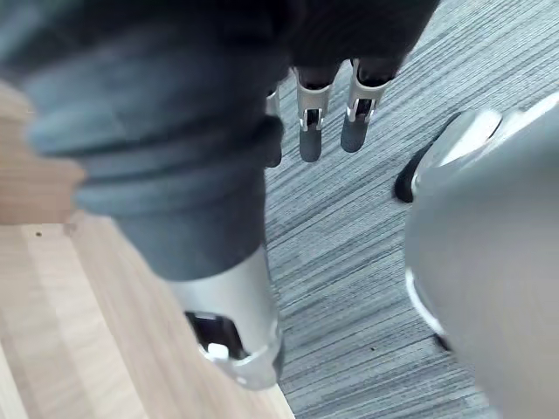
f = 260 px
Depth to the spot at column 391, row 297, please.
It's 21.5 in away.
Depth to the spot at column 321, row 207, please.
It's 23.0 in away.
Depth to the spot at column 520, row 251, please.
It's 4.2 in away.
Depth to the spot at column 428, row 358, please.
It's 20.8 in away.
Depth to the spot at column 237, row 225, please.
It's 2.2 in away.
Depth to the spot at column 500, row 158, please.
It's 5.0 in away.
